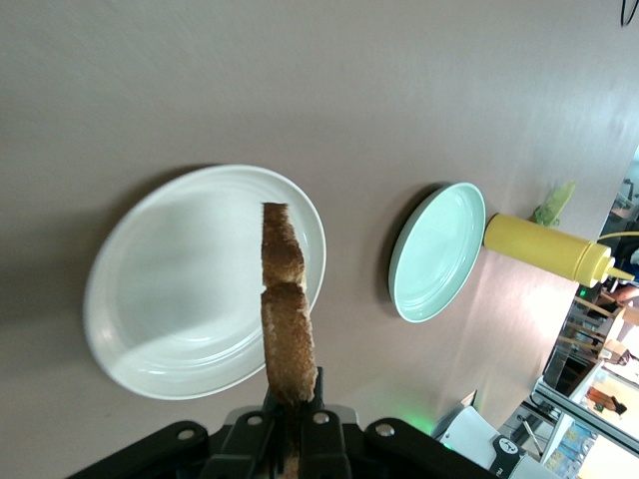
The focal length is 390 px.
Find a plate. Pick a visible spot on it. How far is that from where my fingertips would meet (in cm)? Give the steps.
Where the fingertips would meet: at (298, 389), depth ~ 16.4 cm
Plate: at (174, 323), depth ~ 30.1 cm
Ahead = object depth - fingertip depth = 30.1 - 16.4 = 13.7 cm
Right of the fingertips ~ -10.5 cm
Down from the fingertips ~ 0.0 cm
Total distance = sqrt(ahead**2 + right**2 + down**2) = sqrt(13.7**2 + (-10.5)**2 + 0.0**2) = 17.3 cm
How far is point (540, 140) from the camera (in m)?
0.670
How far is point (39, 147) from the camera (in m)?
0.222
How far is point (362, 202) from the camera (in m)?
0.421
